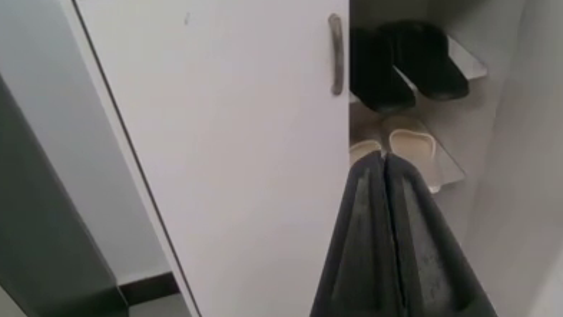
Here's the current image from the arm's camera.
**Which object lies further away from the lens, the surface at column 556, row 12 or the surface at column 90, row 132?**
The surface at column 90, row 132

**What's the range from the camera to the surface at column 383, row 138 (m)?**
Around 0.832 m

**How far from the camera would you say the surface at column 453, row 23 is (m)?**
Around 0.721 m

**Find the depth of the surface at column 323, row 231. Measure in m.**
Around 0.683 m

